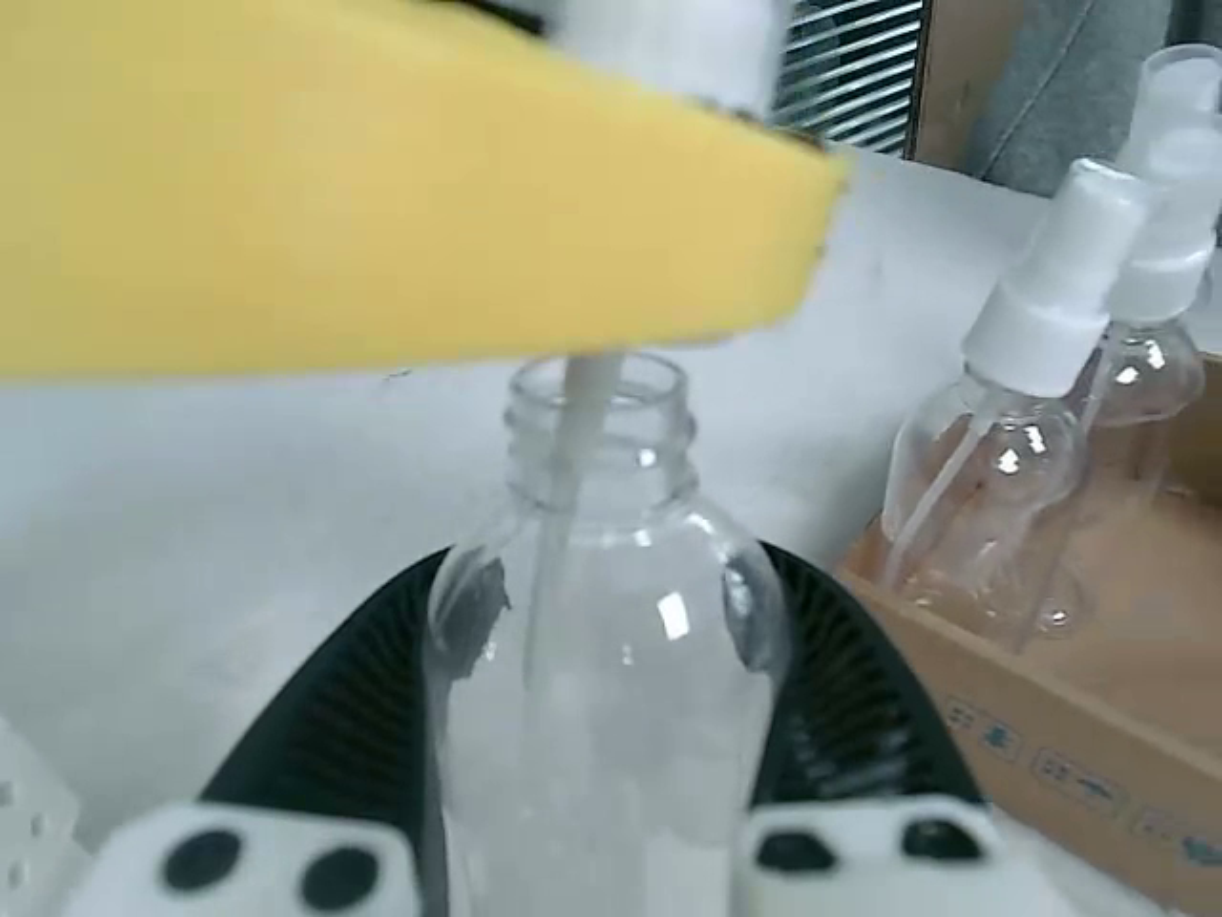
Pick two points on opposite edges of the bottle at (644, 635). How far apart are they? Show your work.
Actual size ≈ 4.5 cm
Edge pixels: (430, 635), (787, 635)
Apparent size = 787 - 430 = 357 px
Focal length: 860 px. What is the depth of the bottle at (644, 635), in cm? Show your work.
Depth = focal length × actual size / apparent size = 860 × 4.5 / 357 = 10.8 cm
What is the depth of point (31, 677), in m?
0.283
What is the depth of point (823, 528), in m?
0.340
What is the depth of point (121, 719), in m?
0.269
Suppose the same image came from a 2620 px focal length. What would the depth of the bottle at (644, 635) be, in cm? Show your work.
Depth = focal length × actual size / apparent size = 2620 × 4.5 / 357 = 33.0 cm
